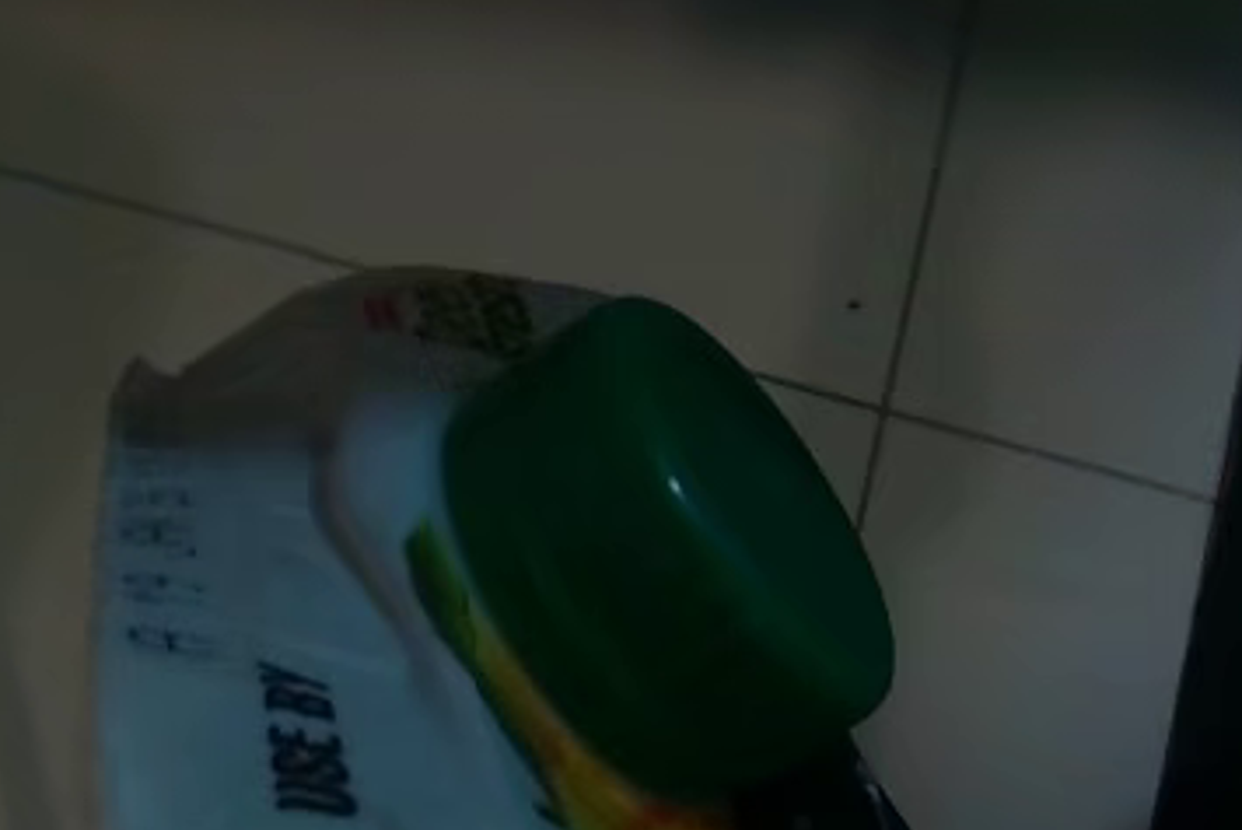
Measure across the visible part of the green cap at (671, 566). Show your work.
True span ≈ 2.5 cm
Edge pixels: (531, 351), (800, 765)
Apparent span = sqrt((800 - 531)^2 + (765 - 351)^2) = 494 px
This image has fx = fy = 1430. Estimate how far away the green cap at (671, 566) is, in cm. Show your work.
Depth = focal length * true span / apparent span = 1430 * 2.5 / 494 = 7.2 cm
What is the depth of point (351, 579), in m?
0.069
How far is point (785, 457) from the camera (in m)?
0.078
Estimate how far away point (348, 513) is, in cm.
7.1
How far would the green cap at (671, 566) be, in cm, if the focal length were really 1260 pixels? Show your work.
Depth = focal length * true span / apparent span = 1260 * 2.5 / 494 = 6.4 cm
